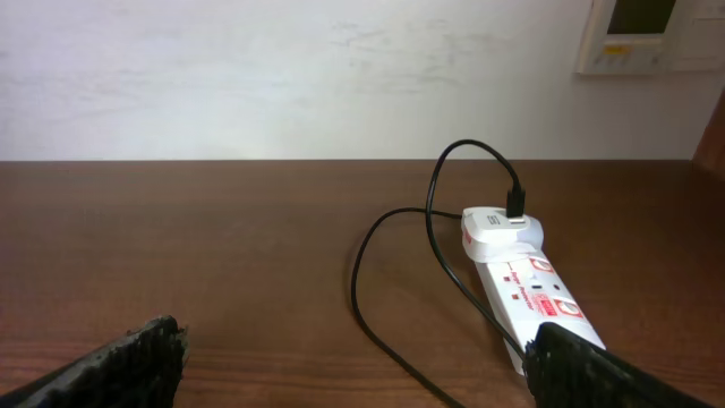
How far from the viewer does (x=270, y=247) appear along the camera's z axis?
16.15 inches

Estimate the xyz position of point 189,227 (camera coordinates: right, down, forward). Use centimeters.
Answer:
(-20.6, 3.0, 44.6)

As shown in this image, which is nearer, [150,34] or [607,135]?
[150,34]

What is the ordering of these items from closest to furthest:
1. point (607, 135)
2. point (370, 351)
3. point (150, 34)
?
1. point (370, 351)
2. point (150, 34)
3. point (607, 135)

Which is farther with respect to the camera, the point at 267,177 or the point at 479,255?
the point at 267,177

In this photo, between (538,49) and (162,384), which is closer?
(162,384)

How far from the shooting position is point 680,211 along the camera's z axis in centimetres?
47.1

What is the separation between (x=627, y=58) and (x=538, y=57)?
0.417ft

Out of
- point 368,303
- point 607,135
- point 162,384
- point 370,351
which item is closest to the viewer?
point 162,384

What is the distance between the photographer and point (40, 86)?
0.569 metres

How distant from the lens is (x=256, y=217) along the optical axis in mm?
466

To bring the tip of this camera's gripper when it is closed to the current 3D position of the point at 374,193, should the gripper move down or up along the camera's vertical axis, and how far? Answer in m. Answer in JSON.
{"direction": "up", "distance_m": 0.048}

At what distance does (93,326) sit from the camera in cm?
31.2

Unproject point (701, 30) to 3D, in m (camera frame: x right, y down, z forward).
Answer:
(0.483, -0.244, 0.516)

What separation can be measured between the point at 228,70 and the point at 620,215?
1.904 ft

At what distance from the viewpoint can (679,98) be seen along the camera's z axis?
1.860ft

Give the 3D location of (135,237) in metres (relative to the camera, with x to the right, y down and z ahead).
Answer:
(-0.263, 0.040, 0.428)

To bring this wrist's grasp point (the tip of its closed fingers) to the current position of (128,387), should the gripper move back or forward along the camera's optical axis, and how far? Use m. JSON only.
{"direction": "back", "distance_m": 0.020}

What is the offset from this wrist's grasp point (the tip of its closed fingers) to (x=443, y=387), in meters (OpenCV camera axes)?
(0.061, 0.097, 0.168)

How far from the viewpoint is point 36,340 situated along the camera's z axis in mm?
301

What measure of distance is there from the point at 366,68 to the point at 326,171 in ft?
0.548

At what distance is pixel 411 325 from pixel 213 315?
174 mm

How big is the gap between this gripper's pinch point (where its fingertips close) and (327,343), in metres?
0.218

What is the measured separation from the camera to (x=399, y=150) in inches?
24.28

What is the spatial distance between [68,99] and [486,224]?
654mm

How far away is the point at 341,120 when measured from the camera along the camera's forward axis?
59.2cm

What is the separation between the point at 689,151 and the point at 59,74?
1021 mm
